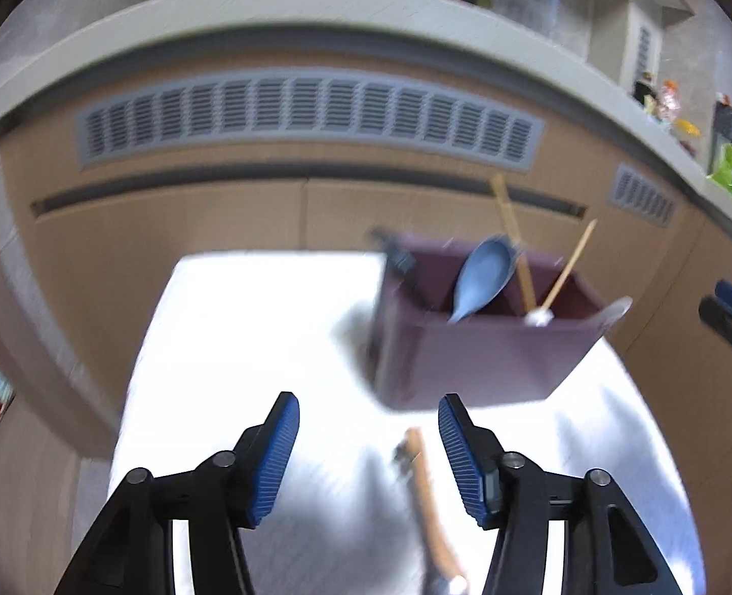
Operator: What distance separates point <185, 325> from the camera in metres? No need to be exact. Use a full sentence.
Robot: Point <185, 325> is at a depth of 0.27 m.
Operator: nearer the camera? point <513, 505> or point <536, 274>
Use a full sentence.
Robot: Between point <513, 505> and point <536, 274>, the one that comes first in depth is point <513, 505>.
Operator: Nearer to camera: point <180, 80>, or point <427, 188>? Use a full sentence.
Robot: Between point <180, 80> and point <427, 188>, the one that comes first in depth is point <180, 80>.
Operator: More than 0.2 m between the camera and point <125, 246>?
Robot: yes
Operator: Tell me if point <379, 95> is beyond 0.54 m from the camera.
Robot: no
